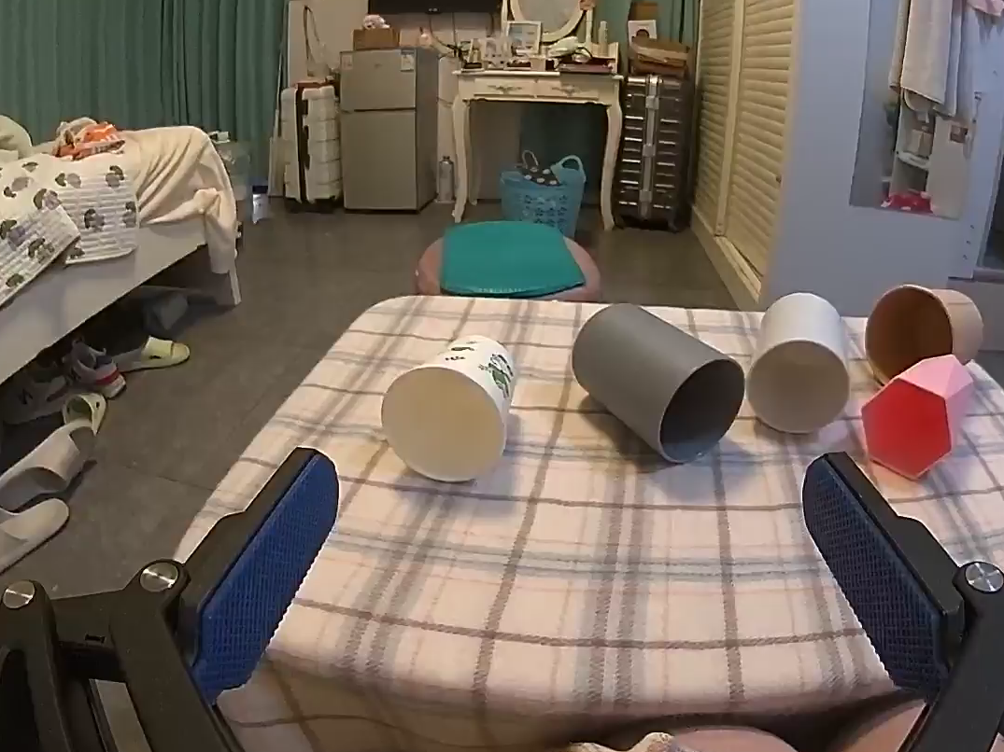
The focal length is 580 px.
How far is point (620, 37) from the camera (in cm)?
267.7
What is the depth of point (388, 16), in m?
2.708
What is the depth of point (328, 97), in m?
2.560
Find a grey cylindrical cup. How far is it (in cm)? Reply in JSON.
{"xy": [674, 388], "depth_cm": 31.2}
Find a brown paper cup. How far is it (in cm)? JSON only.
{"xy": [913, 325], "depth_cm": 43.6}
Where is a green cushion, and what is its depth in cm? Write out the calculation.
Position in the image: (487, 257)
Edges: (443, 259), (573, 259)
Span in the image = 573 - 443 = 130 px
True span ≈ 18.3 cm
Distance = focal length · true span / span in the image = 580 · 18.3 / 130 = 81.6 cm
